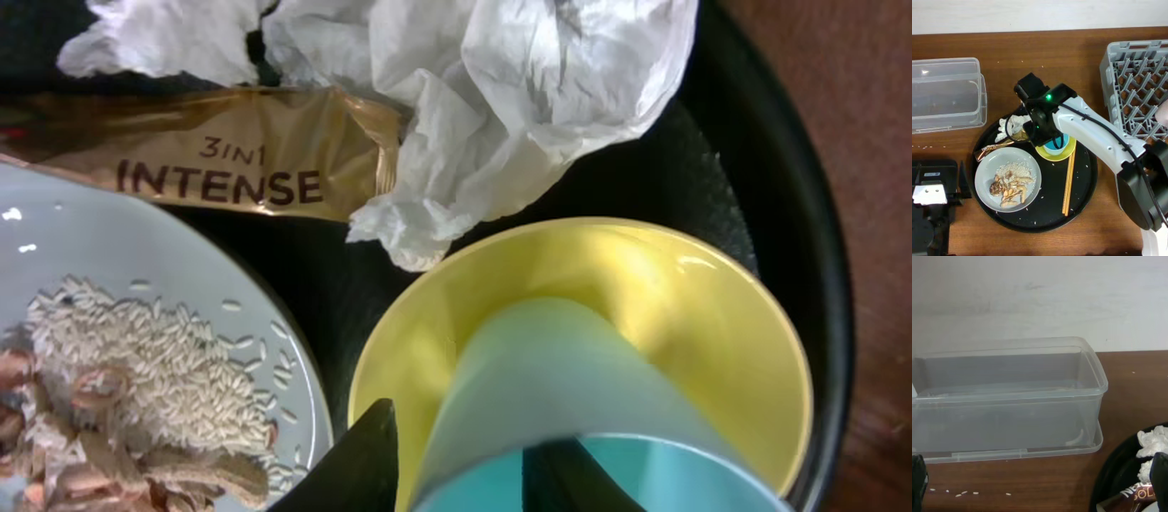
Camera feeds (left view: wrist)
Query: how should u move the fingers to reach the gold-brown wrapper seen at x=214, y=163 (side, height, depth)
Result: Left: 6.4 cm / up: 4.2 cm / forward: 5.0 cm.
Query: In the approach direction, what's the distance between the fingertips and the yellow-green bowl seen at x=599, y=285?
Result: Approx. 5.6 cm.
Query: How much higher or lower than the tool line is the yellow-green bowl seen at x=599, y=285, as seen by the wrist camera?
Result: Up: 0.2 cm.
